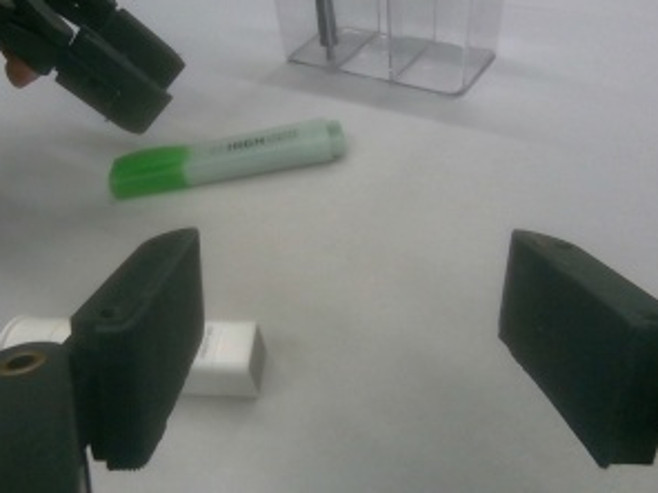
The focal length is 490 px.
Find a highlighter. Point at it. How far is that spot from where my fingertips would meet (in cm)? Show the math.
Where the fingertips would meet: pixel (346, 254), depth: about 11.2 cm
Highlighter: pixel (227, 154), depth: about 24.9 cm
Forward = object depth - fingertip depth = 24.9 - 11.2 = 13.7 cm
Right of the fingertips: about -5.0 cm
Down from the fingertips: about -4.4 cm
Total distance = sqrt(forward^2 + right^2 + down^2) = sqrt(13.7^2 + (-5.0)^2 + (-4.4)^2) = 15.2 cm
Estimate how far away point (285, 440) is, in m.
0.152
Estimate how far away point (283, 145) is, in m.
0.247
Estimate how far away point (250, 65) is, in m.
0.335
